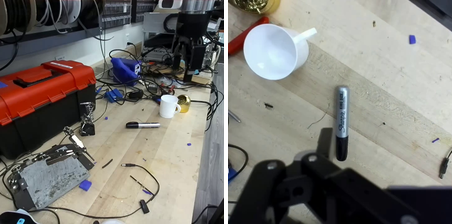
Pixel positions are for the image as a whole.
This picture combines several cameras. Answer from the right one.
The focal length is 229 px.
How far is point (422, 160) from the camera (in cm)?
43.4
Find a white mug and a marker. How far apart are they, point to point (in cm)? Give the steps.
White mug: at (275, 51), depth ~ 31.3 cm
Marker: at (342, 121), depth ~ 39.5 cm
Gap across the image ~ 13.2 cm
Depth gap = 39.5 - 31.3 = 8.2 cm
Total distance = sqrt(gap across the image**2 + depth gap**2) = sqrt(13.2**2 + 8.2**2) = 15.5 cm
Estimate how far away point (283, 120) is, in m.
0.423
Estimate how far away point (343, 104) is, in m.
0.386
